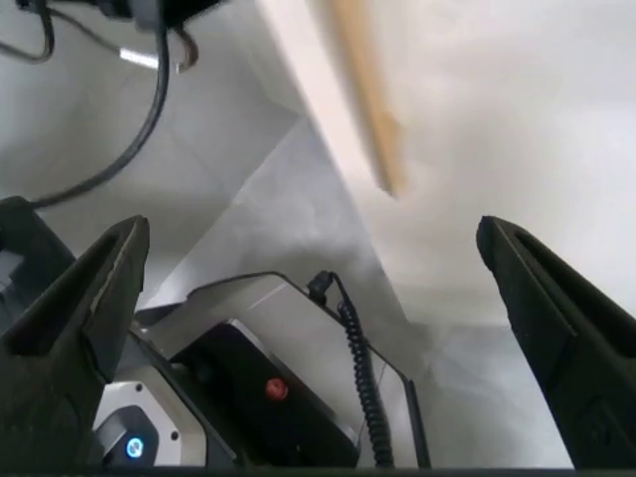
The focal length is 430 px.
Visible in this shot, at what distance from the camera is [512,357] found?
68.8 cm

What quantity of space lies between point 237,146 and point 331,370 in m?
0.509

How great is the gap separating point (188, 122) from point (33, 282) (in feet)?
1.333

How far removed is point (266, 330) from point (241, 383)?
0.092m

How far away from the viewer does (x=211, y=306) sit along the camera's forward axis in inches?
28.83

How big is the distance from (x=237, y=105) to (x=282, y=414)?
1.923 ft

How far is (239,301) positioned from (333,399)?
0.715 ft

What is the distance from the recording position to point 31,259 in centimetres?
55.2

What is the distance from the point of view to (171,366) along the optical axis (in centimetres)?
57.8

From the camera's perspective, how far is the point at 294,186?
0.937 metres

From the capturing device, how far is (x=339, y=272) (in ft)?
2.741

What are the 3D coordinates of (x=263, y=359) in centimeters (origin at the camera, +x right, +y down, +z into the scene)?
(-8.9, 19.4, 68.9)

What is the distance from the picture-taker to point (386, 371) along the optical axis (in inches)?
27.55

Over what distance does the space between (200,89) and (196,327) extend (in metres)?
0.431

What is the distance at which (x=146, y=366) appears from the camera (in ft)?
1.782

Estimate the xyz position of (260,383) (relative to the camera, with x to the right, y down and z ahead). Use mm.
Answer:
(-91, 228, 676)

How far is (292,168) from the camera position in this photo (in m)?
0.955

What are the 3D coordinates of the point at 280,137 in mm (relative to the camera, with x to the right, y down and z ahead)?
(-88, -233, 995)
